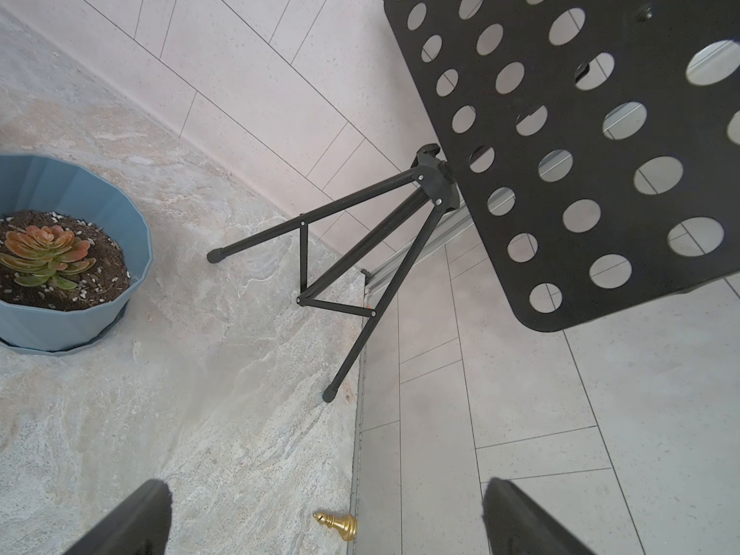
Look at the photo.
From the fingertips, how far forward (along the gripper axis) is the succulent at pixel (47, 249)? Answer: ~0.210 metres
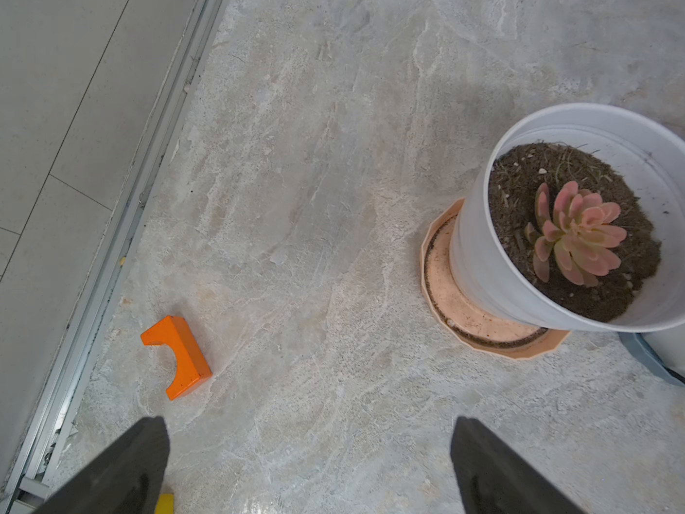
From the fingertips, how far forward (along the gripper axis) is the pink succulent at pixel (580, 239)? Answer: ~0.119 metres
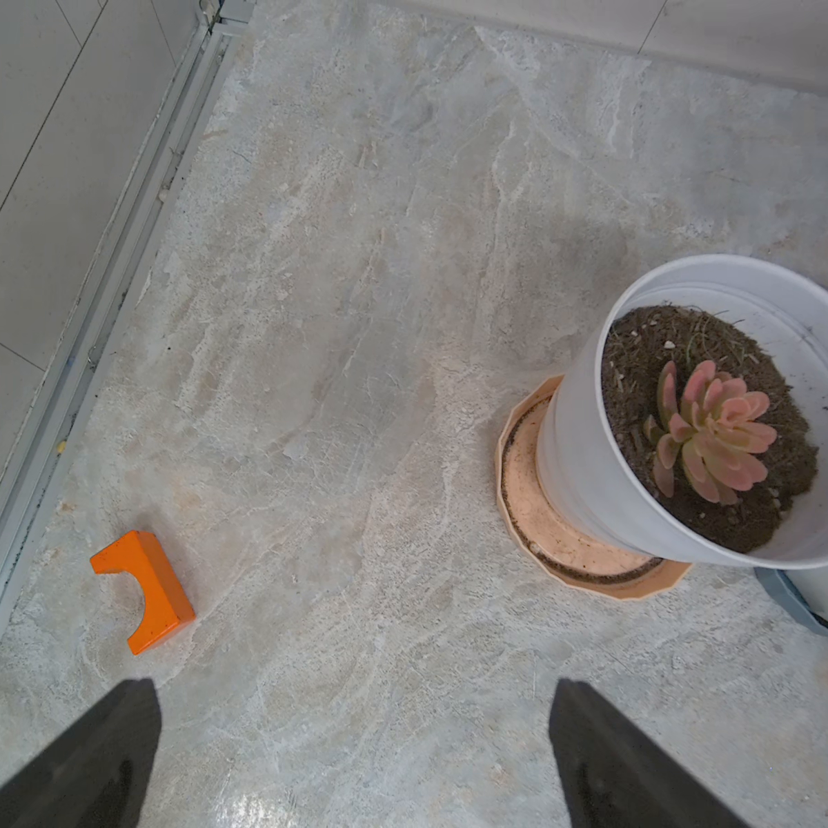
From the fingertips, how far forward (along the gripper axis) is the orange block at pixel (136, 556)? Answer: ~0.145 metres
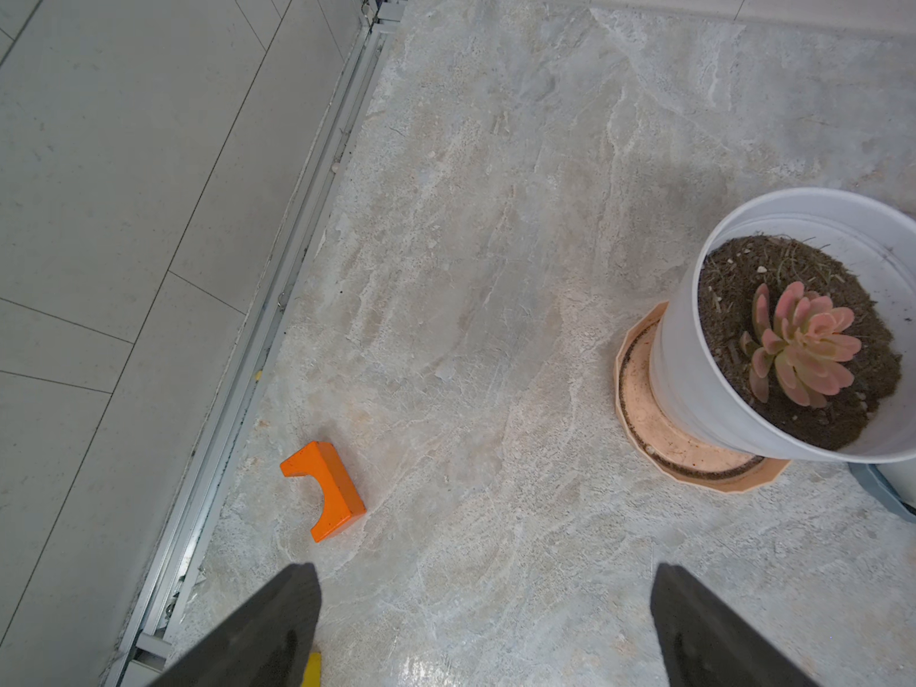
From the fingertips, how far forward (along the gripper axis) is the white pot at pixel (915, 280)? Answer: ~0.131 metres
